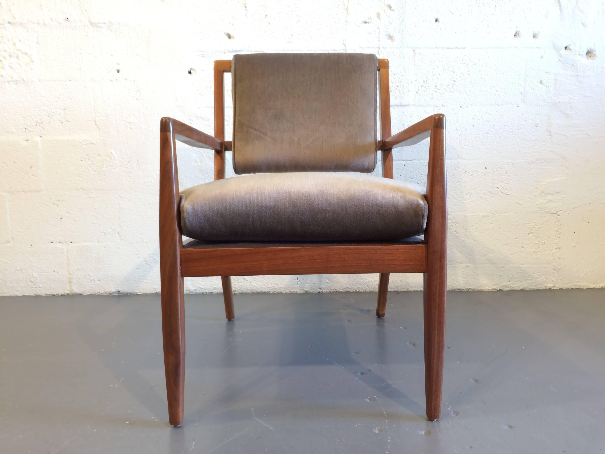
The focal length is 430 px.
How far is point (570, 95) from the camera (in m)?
1.84
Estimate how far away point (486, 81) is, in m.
1.83
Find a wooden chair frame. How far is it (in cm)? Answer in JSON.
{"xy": [299, 252], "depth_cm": 95.8}
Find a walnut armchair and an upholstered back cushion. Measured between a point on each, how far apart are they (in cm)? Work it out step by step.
Walnut armchair: pixel (305, 199), depth ≈ 93.9 cm
Upholstered back cushion: pixel (304, 112), depth ≈ 137.6 cm
Gap in the image plane ≈ 30.2 cm
Depth gap = 137.6 − 93.9 = 43.7 cm
Distance = √(gap in the image plane² + depth gap²) = √(30.2² + 43.7²) = 53.1 cm
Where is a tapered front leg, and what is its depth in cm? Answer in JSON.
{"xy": [172, 275], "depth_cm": 94.6}
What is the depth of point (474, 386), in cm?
112.6
